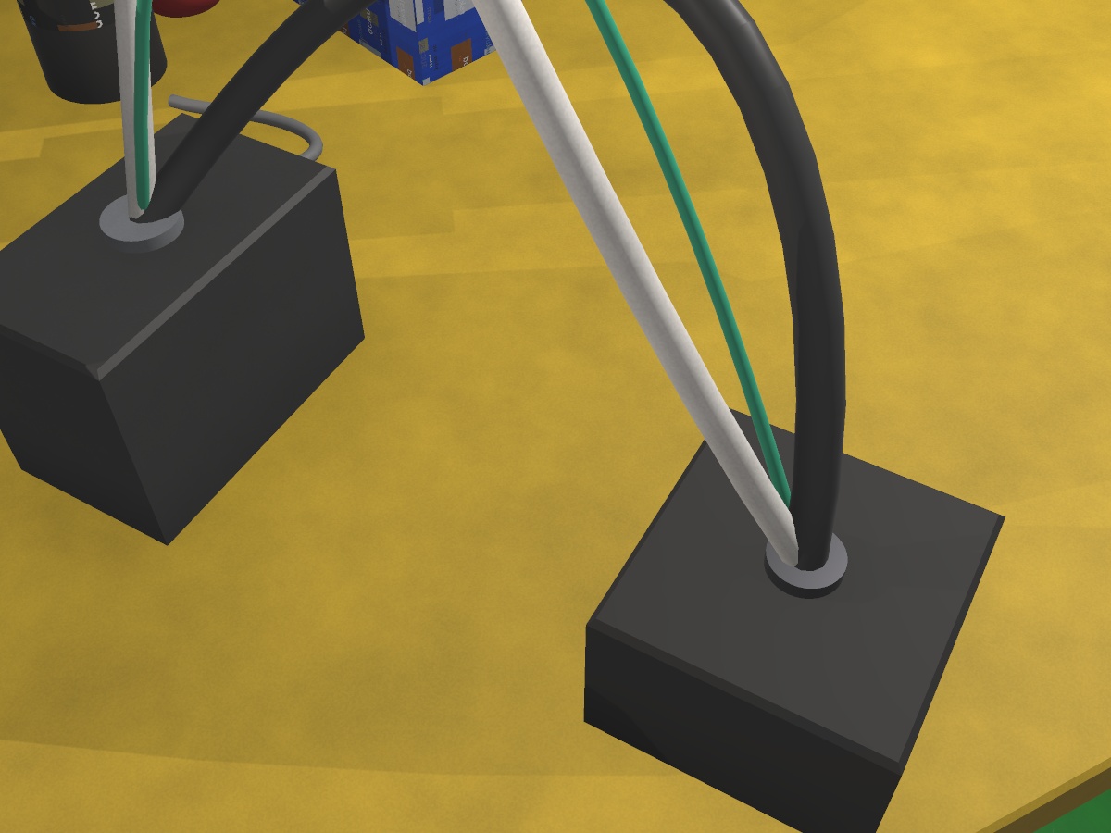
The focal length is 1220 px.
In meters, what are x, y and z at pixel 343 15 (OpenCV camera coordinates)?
(-0.062, -0.118, 0.359)

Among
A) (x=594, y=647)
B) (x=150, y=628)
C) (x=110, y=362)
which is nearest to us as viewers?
(x=594, y=647)

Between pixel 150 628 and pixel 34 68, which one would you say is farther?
pixel 34 68

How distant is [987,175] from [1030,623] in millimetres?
244

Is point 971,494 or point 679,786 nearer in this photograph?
point 679,786

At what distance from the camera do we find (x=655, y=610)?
13.29 inches

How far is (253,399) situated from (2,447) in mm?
102

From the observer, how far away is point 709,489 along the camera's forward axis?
0.366 m

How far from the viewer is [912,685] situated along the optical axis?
322mm

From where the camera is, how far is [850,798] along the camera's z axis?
0.327 m

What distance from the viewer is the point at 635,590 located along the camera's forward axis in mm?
342

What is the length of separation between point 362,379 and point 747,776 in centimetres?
21.9

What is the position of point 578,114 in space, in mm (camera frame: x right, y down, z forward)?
(11, -148, 597)

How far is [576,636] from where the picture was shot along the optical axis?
401mm

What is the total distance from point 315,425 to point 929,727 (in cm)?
24.2

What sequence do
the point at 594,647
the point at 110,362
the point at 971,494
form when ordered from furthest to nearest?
the point at 971,494, the point at 110,362, the point at 594,647

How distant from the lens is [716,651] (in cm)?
32.9

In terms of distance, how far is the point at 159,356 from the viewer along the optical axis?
15.05 inches

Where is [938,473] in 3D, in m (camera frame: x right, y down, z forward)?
(0.140, 0.021, 0.446)

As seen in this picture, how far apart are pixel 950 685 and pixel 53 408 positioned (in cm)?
30.0

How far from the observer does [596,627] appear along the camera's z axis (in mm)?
336

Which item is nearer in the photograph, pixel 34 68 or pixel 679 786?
pixel 679 786

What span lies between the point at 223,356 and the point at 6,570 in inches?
4.18
